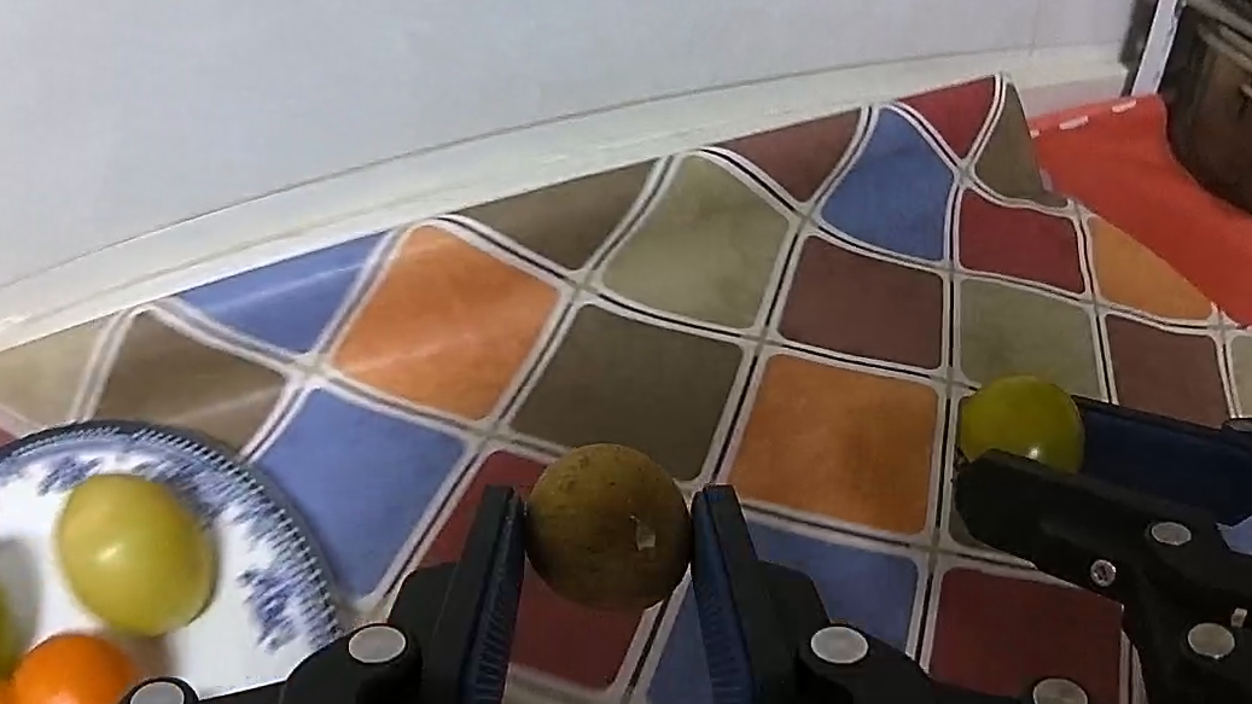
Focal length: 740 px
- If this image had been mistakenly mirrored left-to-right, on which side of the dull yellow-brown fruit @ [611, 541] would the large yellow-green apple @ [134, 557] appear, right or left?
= right
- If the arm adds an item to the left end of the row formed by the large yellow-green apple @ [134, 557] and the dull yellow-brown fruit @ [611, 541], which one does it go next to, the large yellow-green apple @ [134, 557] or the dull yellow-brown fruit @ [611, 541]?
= the large yellow-green apple
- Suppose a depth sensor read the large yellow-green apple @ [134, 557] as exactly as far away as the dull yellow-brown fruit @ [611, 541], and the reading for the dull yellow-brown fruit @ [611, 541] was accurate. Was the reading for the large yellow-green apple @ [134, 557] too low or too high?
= too low
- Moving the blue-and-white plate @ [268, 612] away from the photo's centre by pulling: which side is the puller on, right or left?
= left
